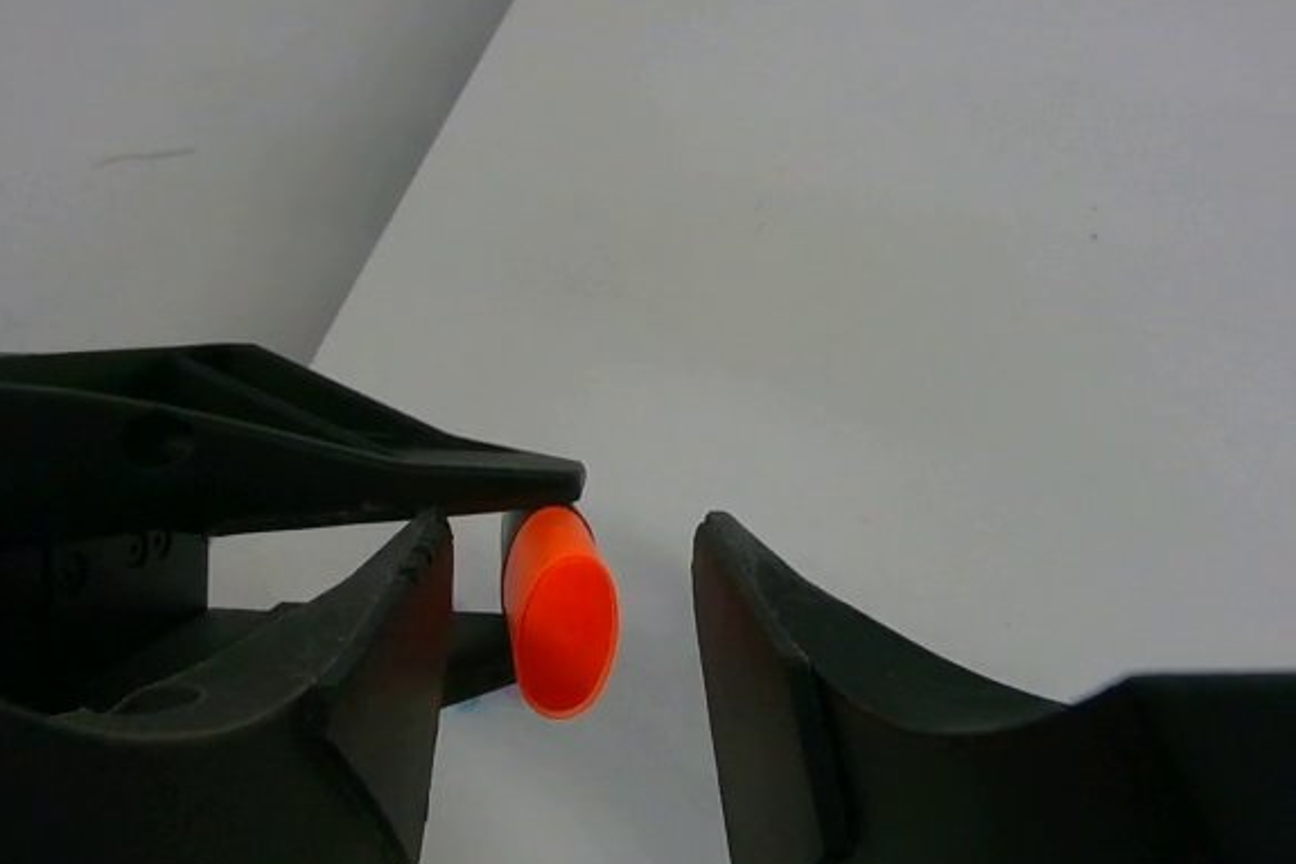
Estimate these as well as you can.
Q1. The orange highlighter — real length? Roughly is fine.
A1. 4 centimetres

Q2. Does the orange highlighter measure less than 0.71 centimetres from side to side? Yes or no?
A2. no

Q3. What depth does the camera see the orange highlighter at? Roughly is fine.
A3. 14 centimetres

